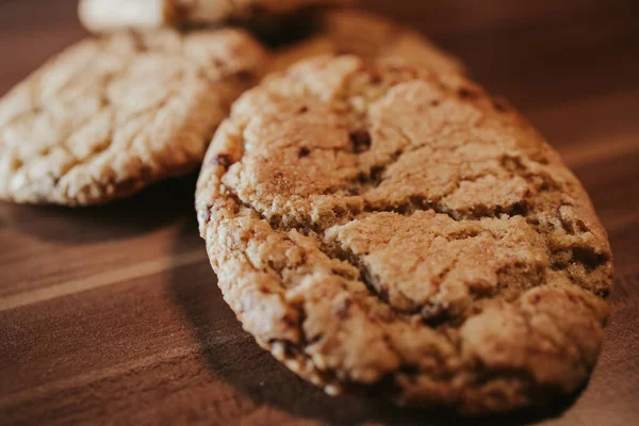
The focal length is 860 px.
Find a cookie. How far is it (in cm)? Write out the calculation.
Location: (404, 238)
Edges: (215, 135), (599, 343)
Size in pixels = √((599 - 215)² + (343 - 135)²) = 437 px
Actual size ≈ 7.9 cm
Depth = focal length · actual size / size in pixels = 860 · 7.9 / 437 = 15.5 cm
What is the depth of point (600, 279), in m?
0.154
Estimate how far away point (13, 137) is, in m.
0.192
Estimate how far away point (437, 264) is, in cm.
15.0
